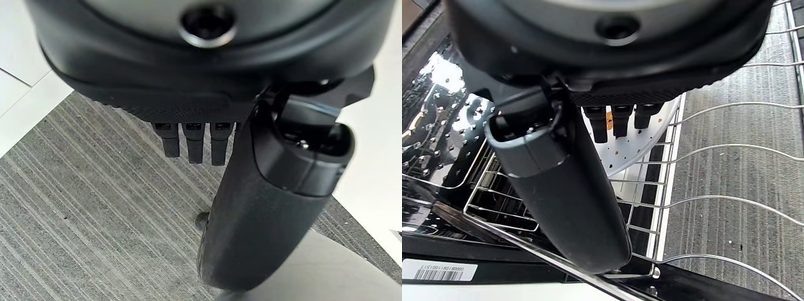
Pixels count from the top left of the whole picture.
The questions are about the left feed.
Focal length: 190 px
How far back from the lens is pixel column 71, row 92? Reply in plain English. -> Somewhere near 52.7 centimetres.
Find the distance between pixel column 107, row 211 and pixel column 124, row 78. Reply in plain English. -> Estimated: 55.2 centimetres.
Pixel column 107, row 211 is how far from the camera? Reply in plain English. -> The camera is 51.5 centimetres from pixel column 107, row 211.
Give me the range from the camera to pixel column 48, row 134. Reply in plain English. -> That's 52.1 centimetres.
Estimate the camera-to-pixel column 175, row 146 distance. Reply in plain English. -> Roughly 16.5 centimetres from the viewpoint.
